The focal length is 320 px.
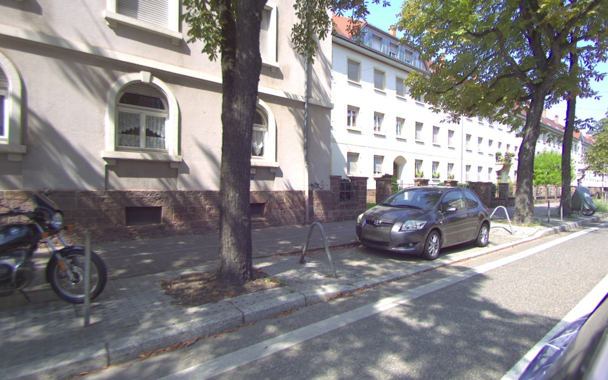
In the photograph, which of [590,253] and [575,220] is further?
[575,220]

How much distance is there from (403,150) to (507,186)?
7.32 meters

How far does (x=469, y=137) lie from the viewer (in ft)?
106

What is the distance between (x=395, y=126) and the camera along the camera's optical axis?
2411 centimetres

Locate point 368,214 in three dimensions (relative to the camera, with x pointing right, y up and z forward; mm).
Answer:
(1462, -519, 7276)

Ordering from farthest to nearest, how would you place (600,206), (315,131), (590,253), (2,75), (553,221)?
1. (600,206)
2. (553,221)
3. (315,131)
4. (590,253)
5. (2,75)

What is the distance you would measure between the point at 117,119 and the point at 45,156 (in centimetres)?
161

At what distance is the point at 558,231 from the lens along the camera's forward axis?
11.5 metres

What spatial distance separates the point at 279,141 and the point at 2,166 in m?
6.51

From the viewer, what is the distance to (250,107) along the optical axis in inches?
181

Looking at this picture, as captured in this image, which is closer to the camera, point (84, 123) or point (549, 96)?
point (84, 123)

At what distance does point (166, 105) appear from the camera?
8.05 m

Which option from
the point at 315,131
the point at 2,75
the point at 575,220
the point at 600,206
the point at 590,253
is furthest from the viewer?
the point at 600,206

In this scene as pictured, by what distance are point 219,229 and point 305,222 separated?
9.97 ft

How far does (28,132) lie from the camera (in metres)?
6.21

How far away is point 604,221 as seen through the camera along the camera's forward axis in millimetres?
15225

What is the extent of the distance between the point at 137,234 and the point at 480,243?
27.9 feet

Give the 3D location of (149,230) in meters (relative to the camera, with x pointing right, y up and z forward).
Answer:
(-3.70, -0.94, 7.63)

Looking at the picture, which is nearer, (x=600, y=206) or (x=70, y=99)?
(x=70, y=99)

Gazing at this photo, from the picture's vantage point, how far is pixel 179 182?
8.16 m

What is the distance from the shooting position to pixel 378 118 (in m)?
23.1

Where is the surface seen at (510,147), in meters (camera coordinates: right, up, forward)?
(22.83, 4.50, 35.80)

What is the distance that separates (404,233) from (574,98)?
48.0 ft
